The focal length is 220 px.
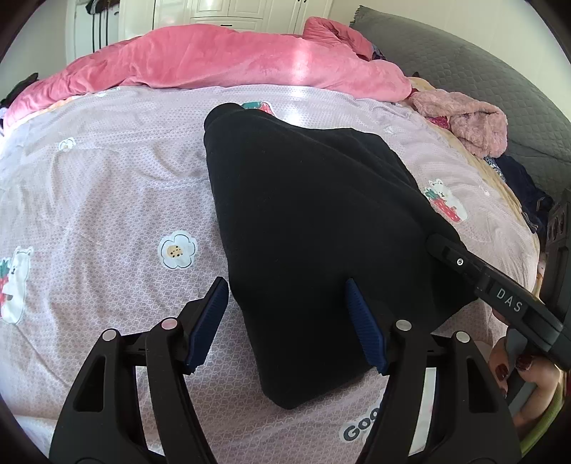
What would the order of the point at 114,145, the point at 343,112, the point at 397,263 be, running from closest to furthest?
1. the point at 397,263
2. the point at 114,145
3. the point at 343,112

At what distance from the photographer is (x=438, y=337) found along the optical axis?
0.216 feet

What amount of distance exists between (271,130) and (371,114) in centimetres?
37.9

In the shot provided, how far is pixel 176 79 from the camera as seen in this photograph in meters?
0.320

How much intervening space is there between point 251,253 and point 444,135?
0.840 metres

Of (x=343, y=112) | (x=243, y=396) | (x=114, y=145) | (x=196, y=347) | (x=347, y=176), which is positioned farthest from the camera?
(x=343, y=112)

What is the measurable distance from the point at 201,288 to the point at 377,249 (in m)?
0.126

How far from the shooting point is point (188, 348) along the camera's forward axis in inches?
2.49

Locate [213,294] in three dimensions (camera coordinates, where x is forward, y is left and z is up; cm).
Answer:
(9.6, 3.4, -3.2)

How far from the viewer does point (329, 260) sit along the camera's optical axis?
12.2 cm

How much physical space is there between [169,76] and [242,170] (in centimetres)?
37.1

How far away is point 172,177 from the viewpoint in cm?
20.4

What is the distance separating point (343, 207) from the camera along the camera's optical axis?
14.0 centimetres

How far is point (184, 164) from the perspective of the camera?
0.219 m

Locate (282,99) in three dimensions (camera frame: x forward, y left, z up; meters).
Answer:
(0.346, 0.006, 0.228)

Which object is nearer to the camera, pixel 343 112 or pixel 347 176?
pixel 347 176

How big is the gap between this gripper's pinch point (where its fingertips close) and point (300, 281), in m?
0.018

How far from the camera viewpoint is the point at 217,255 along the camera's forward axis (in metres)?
0.169

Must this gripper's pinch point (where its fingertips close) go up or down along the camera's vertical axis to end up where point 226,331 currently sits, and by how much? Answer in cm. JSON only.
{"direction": "down", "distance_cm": 3.4}

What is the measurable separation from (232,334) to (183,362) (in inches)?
3.07

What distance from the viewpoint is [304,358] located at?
101mm

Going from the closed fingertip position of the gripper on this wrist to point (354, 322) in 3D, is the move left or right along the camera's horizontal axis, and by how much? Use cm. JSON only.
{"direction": "right", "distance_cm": 3.4}

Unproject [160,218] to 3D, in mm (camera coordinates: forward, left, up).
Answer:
(176, 113, 8)

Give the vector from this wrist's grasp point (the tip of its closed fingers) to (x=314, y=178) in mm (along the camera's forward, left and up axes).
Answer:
(16, -20, 68)

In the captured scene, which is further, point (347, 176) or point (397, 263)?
point (347, 176)

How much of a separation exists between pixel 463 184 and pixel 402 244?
1.157ft
